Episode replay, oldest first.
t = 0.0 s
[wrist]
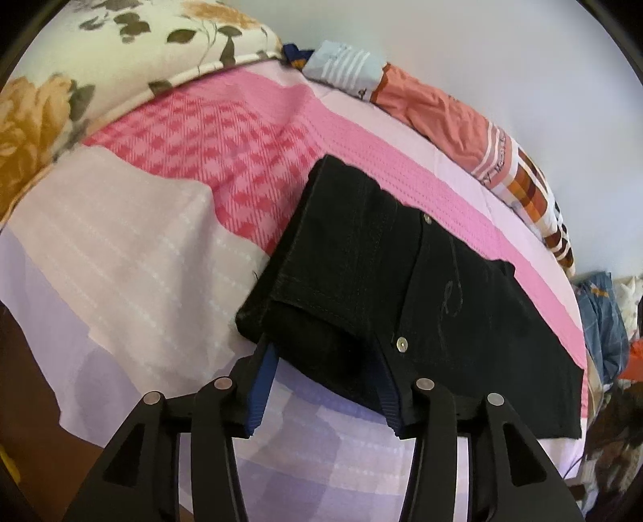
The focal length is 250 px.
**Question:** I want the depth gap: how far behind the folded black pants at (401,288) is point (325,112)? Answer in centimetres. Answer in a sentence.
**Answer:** How much farther point (325,112) is than the folded black pants at (401,288) from the camera: 15.1 centimeters.

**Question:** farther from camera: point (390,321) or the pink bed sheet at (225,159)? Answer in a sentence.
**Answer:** Comparing the pink bed sheet at (225,159) and point (390,321), the more distant object is the pink bed sheet at (225,159).

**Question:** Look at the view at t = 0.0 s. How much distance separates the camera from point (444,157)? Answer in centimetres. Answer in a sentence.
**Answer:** Seen from the camera, point (444,157) lies at a depth of 43.7 centimeters.

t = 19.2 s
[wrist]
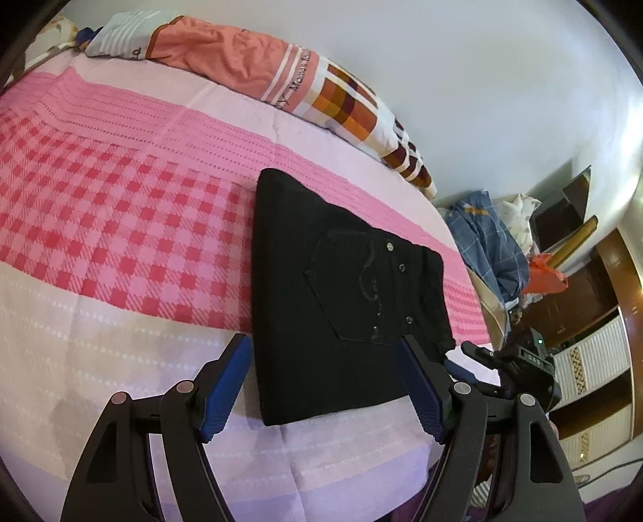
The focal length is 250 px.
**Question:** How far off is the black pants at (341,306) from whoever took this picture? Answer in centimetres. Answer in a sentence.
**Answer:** From the viewpoint of this photo, the black pants at (341,306) is 21.3 centimeters away.

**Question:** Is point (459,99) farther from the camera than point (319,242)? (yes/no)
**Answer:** Yes.

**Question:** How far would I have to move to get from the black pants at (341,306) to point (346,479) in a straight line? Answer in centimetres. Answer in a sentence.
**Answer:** The direct distance between the black pants at (341,306) and point (346,479) works out to 15.8 centimeters.

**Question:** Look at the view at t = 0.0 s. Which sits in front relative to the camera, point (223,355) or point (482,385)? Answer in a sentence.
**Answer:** When point (223,355) and point (482,385) are compared by distance to the camera, the closer is point (223,355).

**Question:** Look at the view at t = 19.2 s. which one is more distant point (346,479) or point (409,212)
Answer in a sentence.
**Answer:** For point (346,479) versus point (409,212), the deeper object is point (409,212).

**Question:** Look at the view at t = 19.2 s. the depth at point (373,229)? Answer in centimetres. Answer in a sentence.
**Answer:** In camera coordinates, point (373,229) has a depth of 28.1 centimeters.

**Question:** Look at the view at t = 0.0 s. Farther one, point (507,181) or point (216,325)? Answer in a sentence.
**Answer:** Comparing point (507,181) with point (216,325), the object at greater depth is point (507,181).

